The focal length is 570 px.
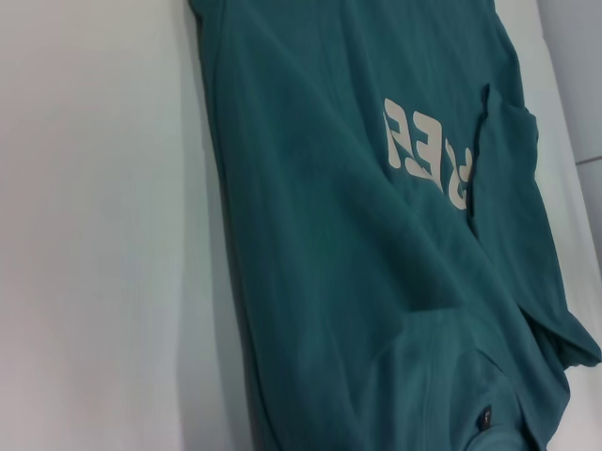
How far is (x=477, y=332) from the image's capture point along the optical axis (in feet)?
1.27

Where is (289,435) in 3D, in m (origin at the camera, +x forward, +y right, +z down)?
(0.209, -0.002, 0.075)

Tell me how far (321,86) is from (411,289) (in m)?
0.11

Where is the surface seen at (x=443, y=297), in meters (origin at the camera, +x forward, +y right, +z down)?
(0.293, 0.076, 0.035)

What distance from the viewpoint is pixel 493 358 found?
40.1cm

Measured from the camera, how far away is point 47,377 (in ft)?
0.48

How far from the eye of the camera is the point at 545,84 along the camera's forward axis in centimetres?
81.7

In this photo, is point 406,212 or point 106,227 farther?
point 406,212

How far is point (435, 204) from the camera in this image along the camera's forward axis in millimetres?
360

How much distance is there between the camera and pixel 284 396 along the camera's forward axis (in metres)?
0.21

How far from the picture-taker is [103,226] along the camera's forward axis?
17.0cm

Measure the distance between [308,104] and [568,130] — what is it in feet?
2.67

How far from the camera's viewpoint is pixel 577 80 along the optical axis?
3.037ft

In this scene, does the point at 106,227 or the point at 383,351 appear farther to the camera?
the point at 383,351

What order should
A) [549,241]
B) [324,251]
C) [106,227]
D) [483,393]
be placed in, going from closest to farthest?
[106,227] < [324,251] < [483,393] < [549,241]

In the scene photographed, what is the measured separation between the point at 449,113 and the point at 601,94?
60.4 cm

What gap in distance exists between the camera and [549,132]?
762 mm

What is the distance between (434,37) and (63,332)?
1.255 feet

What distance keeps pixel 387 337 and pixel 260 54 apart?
0.14 meters

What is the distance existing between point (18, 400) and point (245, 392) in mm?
82

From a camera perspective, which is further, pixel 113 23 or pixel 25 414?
pixel 113 23

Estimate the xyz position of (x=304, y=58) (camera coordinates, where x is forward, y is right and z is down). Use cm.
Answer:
(27.2, 0.4, -8.1)

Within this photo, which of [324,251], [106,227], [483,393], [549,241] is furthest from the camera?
[549,241]
